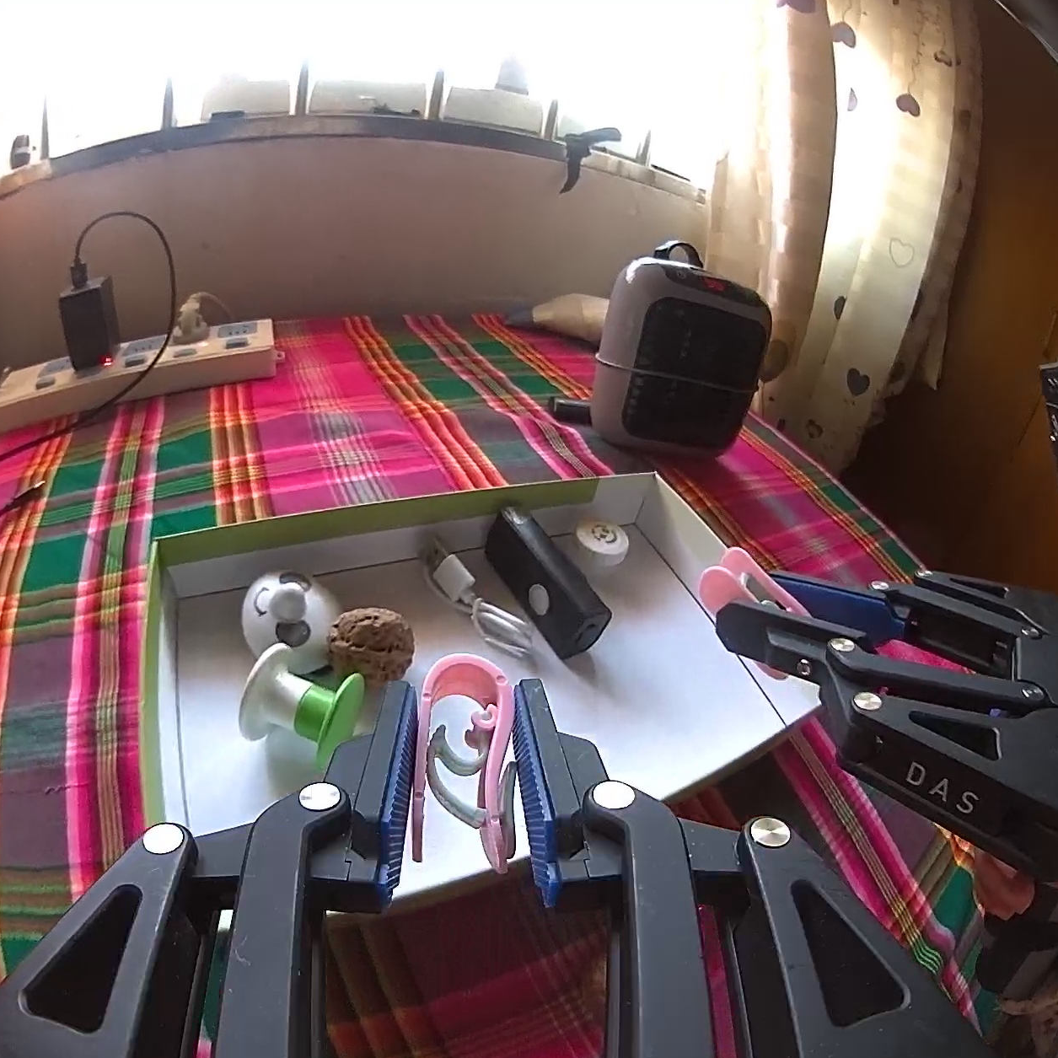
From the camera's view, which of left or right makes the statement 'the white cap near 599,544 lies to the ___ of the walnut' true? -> Right.
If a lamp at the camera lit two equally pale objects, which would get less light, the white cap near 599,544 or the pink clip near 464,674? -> The white cap.
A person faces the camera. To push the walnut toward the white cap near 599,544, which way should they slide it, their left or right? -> Left.
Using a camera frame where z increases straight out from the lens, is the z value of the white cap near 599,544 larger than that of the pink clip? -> Yes.
